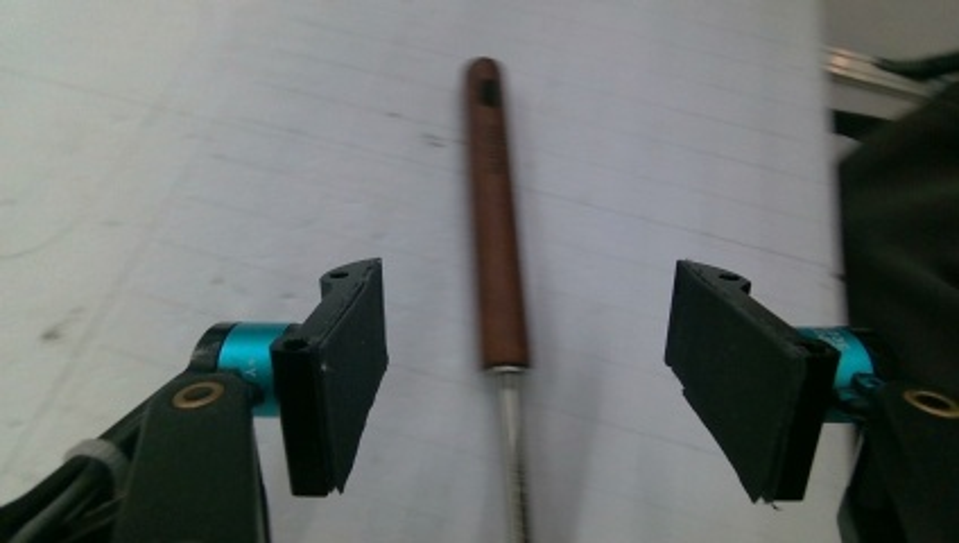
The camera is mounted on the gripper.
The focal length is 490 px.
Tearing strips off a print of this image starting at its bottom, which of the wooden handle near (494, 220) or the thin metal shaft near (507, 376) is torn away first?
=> the thin metal shaft
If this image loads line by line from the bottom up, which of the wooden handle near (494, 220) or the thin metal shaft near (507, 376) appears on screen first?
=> the thin metal shaft
